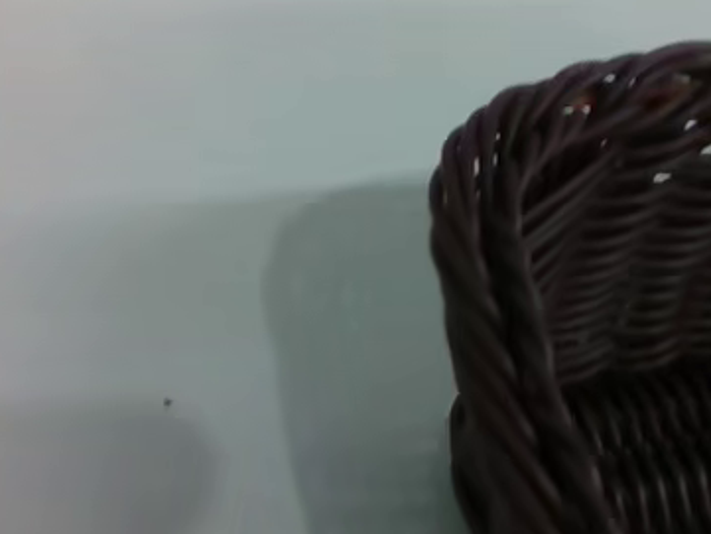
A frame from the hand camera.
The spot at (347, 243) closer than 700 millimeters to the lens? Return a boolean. true
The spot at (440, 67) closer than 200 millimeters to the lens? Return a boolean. false
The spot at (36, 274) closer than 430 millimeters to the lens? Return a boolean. true
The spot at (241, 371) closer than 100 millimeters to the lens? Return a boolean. false
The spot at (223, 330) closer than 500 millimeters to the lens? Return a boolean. true
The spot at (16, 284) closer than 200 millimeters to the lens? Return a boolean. false
